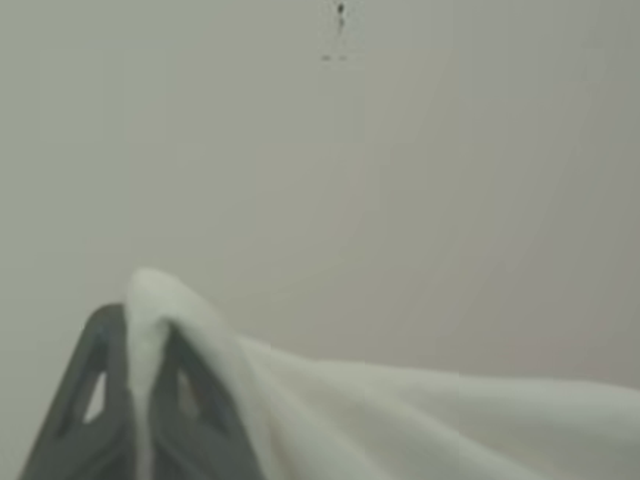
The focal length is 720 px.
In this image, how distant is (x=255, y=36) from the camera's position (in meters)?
0.435

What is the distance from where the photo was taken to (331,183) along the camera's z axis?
0.470m

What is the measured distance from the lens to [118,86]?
1.247 feet

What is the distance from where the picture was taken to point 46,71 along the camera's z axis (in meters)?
0.353

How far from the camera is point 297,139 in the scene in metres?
0.460

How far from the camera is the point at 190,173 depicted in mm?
409

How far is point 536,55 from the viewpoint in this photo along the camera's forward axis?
1.693 feet

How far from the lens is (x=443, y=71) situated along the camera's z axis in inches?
19.59

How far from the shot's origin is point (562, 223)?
21.42 inches
